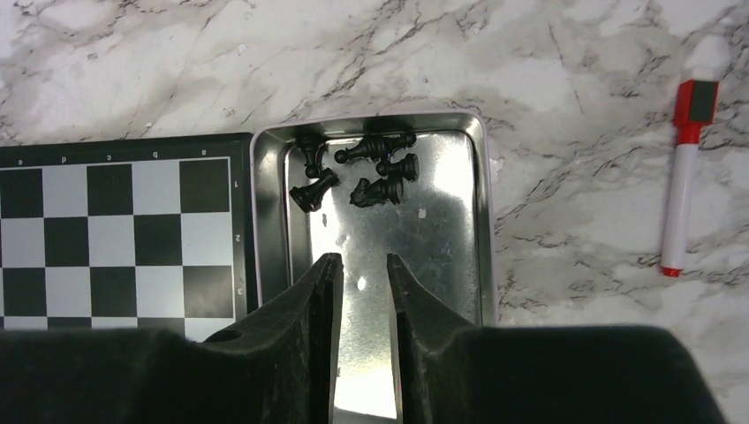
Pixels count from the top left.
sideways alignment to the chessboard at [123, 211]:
left 15.1 centimetres
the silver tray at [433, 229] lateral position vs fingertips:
right 3.8 centimetres
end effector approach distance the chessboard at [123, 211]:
7.1 centimetres
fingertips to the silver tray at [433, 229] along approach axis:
5.6 centimetres
